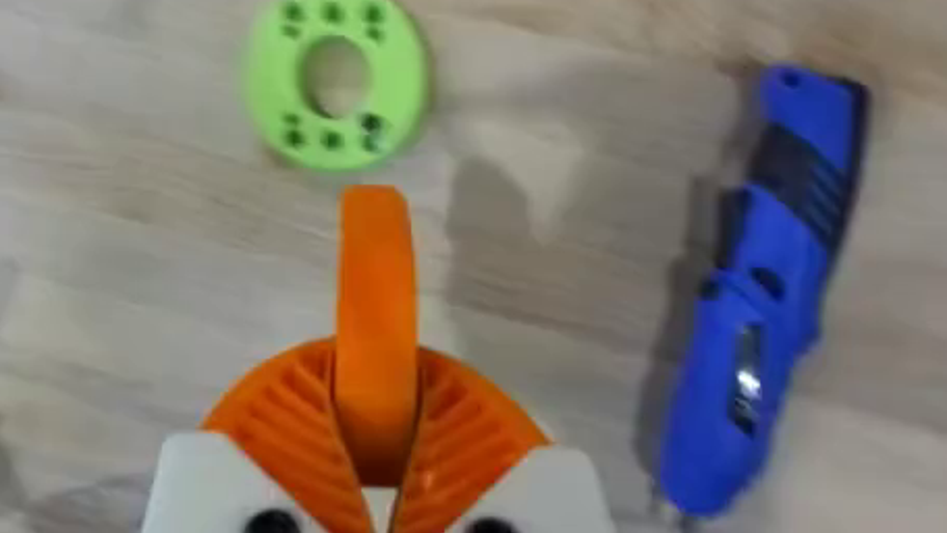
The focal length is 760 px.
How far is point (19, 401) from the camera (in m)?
0.456
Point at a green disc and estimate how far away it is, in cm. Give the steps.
Location: (327, 9)
Endpoints: (246, 73), (426, 73)
Apparent size = 426 − 246 = 180 px
Physical size ≈ 8.8 cm
Depth = focal length × physical size ÷ apparent size = 760 × 8.8 ÷ 180 = 37.2 cm
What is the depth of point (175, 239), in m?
0.415
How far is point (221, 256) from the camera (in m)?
0.413
